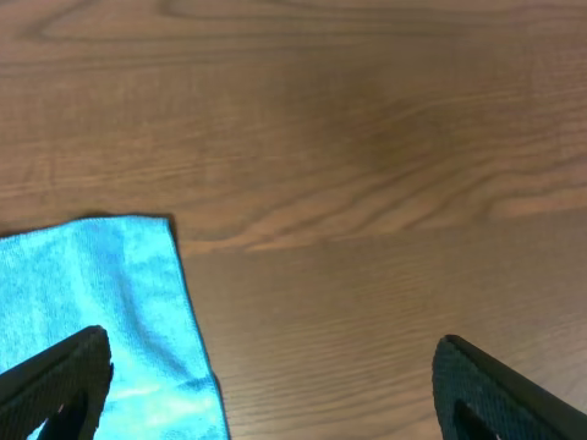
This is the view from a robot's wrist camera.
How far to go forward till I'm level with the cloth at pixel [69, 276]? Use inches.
8.5 in
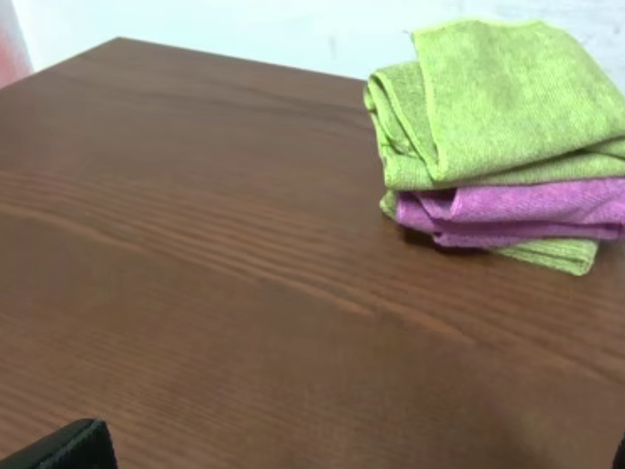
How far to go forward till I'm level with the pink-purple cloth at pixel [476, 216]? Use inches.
9.1 in
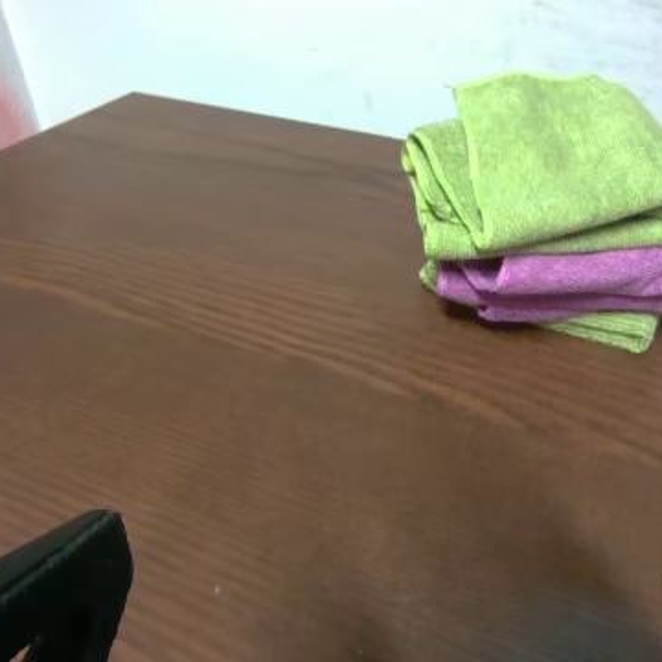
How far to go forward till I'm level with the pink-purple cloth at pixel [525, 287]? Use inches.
9.1 in
